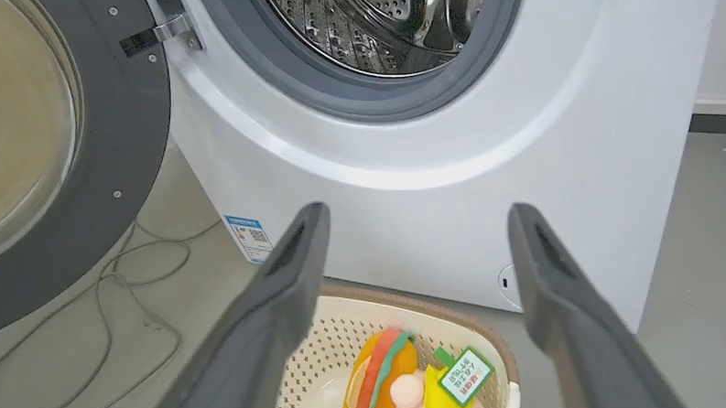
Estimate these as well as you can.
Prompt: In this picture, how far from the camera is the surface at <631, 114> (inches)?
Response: 13.6 in

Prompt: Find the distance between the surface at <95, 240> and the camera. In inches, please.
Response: 20.4 in

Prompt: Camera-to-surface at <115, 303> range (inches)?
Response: 33.6 in

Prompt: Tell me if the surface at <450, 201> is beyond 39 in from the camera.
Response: nope

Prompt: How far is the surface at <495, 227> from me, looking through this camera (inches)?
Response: 19.5 in

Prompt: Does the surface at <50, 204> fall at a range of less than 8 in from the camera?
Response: nope

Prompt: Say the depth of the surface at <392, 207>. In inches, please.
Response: 21.5 in

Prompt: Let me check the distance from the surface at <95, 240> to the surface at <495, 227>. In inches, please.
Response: 17.3 in

